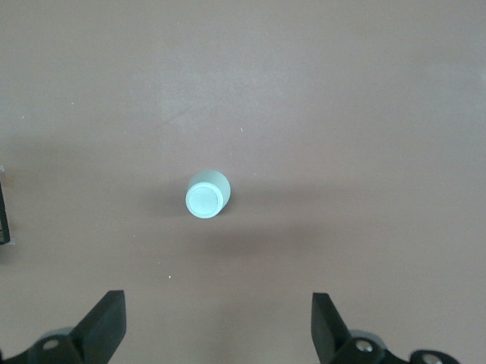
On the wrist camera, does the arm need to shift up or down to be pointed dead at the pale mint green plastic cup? up
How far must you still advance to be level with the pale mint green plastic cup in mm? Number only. 315
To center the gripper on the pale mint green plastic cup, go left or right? left
